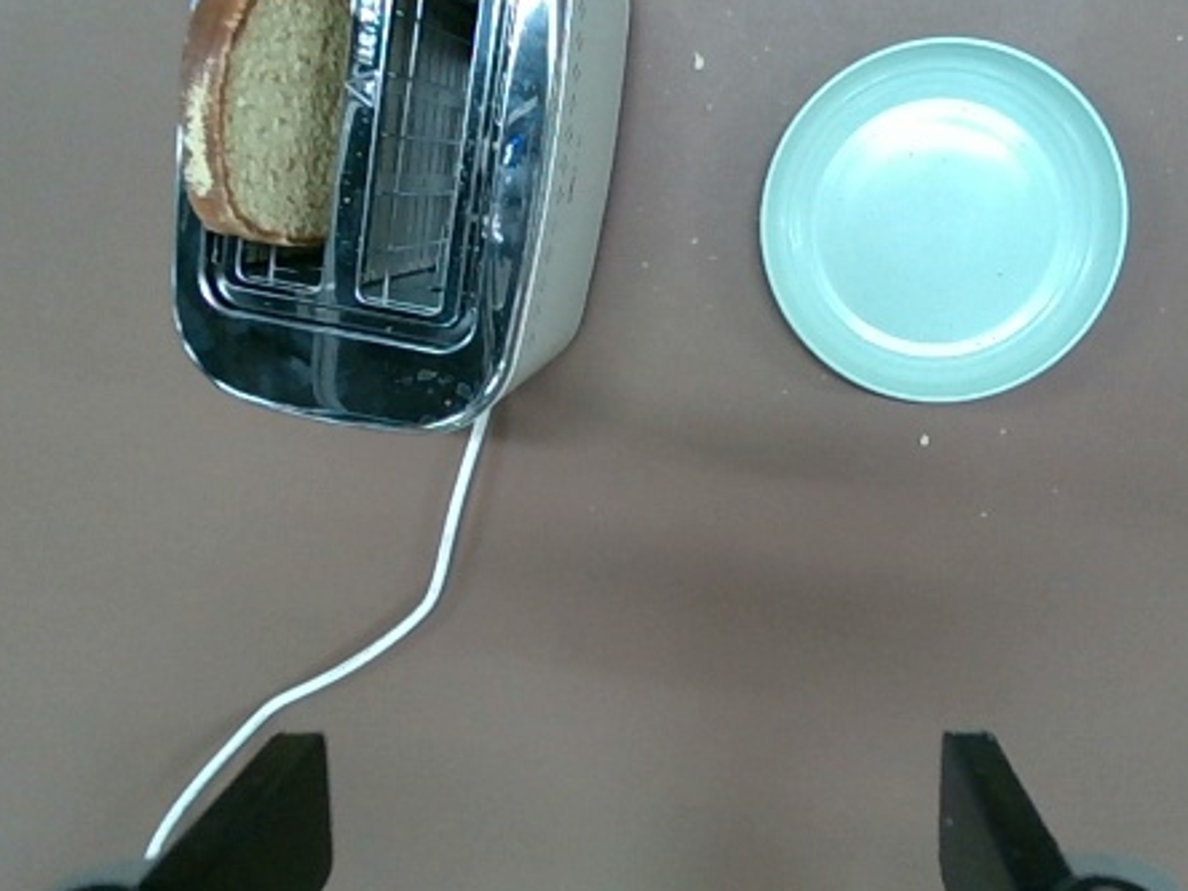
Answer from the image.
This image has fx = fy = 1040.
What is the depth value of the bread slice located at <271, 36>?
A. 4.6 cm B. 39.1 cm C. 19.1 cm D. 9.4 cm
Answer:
B. 39.1 cm
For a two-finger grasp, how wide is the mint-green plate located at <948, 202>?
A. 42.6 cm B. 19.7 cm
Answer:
B. 19.7 cm
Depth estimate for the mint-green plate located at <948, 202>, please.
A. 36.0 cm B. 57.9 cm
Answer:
B. 57.9 cm
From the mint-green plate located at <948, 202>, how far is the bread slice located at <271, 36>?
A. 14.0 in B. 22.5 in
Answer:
A. 14.0 in
